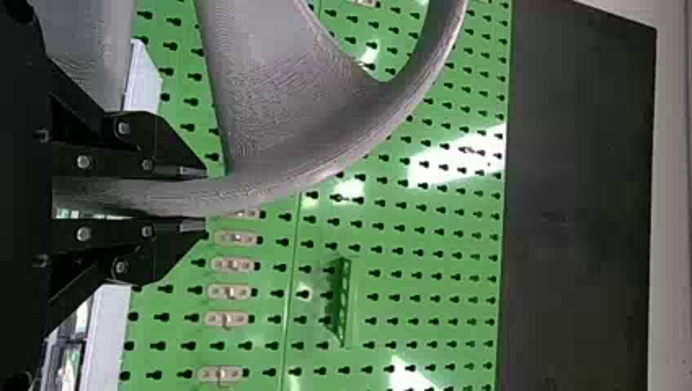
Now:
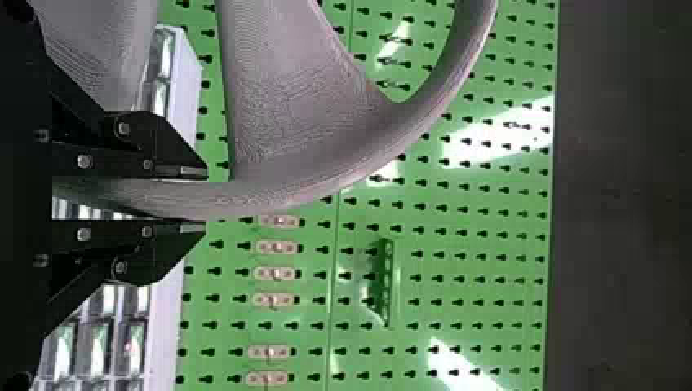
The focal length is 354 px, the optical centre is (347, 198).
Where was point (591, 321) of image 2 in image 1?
[539, 339]
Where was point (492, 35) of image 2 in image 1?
[450, 63]
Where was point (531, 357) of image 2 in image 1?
[483, 375]
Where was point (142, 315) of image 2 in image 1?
[80, 336]
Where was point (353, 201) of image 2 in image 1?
[312, 219]
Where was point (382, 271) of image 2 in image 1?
[339, 290]
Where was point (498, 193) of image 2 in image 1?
[454, 214]
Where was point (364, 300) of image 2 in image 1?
[321, 319]
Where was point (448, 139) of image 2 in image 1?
[407, 161]
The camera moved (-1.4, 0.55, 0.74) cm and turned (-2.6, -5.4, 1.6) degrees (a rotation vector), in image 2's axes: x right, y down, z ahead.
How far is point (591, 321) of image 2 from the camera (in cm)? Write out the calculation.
Match in image 1: (539, 339)
Lens distortion: small
Corrected for the turn = (539, 339) rotated by (2.6, 5.4, -1.6) degrees = (585, 322)
Shift in x = 585 − 591 = -6 px, too small to triangulate
Depth by eye ≈ 89.7 cm
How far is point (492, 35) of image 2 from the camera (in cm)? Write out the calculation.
Match in image 1: (450, 63)
Lens distortion: small
Corrected for the turn = (450, 63) rotated by (2.6, 5.4, -1.6) degrees = (485, 36)
Shift in x = 485 − 492 = -7 px, too small to triangulate
Depth by eye ≈ 79.5 cm
